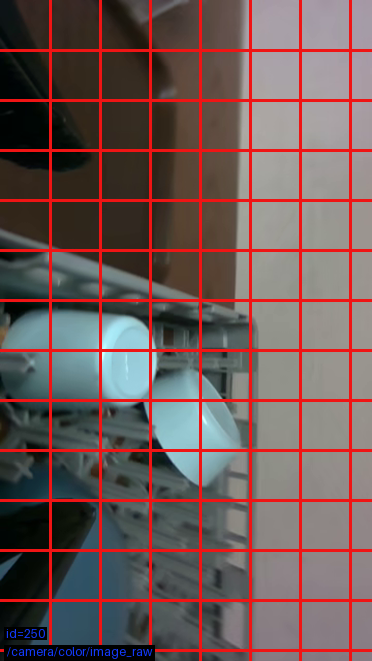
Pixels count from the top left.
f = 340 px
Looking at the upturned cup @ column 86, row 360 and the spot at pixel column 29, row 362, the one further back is the upturned cup @ column 86, row 360.
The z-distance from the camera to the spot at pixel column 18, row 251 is 167 millimetres.
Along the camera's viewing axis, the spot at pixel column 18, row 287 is 208 millimetres out.
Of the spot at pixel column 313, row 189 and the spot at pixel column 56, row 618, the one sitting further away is the spot at pixel column 313, row 189.
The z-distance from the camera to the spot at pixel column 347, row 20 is 598 millimetres.
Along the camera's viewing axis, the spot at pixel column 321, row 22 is 622 millimetres out.
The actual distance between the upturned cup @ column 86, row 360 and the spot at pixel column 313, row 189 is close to 547 millimetres.
